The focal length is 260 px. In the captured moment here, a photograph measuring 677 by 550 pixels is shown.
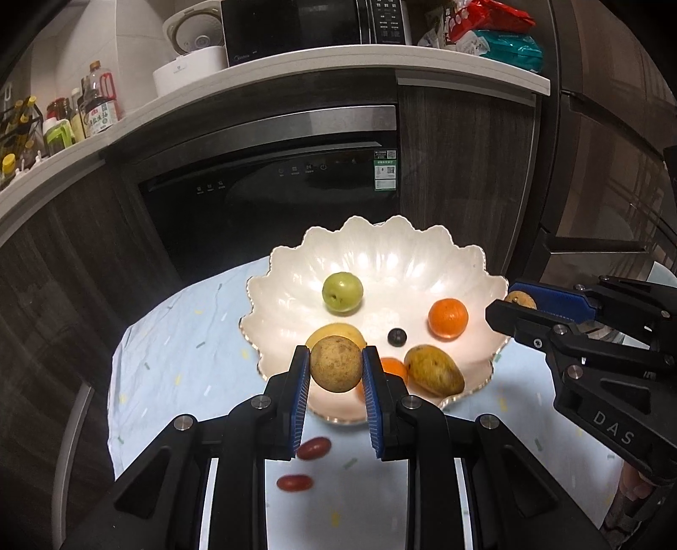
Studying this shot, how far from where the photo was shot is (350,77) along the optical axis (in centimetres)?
34.0

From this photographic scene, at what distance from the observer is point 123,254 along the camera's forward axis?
1.519 ft

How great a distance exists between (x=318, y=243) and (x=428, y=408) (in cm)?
30.0

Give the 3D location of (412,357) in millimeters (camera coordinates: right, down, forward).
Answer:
(66, 60, 209)

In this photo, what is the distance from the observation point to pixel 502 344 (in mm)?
191

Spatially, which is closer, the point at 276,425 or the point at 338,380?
the point at 276,425

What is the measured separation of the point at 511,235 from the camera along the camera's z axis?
21.53 inches

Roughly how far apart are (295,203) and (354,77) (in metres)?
0.282

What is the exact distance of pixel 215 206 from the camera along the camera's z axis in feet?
1.668

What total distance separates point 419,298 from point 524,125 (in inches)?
18.21

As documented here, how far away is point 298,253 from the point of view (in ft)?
1.110

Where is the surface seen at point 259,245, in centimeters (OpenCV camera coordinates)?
(-17.7, -9.8, 58.3)

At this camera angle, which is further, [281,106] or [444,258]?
[281,106]

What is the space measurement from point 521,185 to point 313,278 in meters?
0.520

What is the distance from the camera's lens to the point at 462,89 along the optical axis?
0.332 m

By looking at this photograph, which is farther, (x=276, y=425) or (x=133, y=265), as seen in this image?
(x=133, y=265)

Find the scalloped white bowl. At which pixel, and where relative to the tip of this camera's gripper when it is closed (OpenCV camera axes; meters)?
(423,262), offset (0.120, -0.068, 0.207)

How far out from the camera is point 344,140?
1.398 ft
